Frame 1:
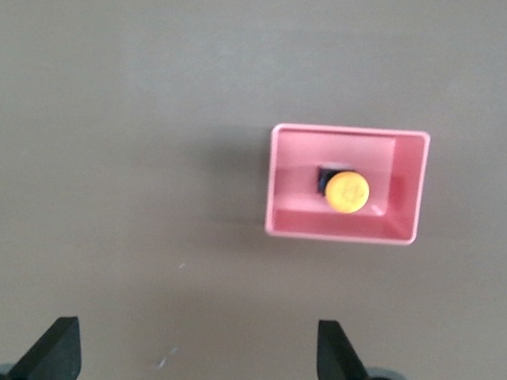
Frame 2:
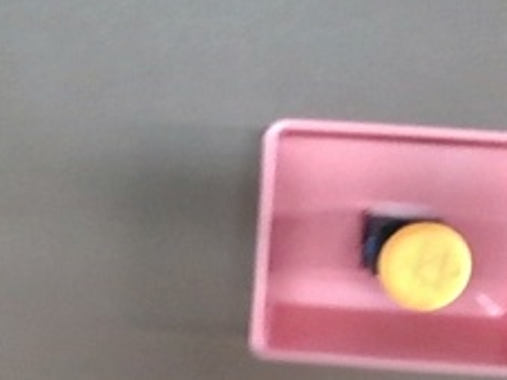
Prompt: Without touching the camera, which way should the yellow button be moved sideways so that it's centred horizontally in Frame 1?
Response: left

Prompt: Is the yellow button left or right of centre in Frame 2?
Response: right

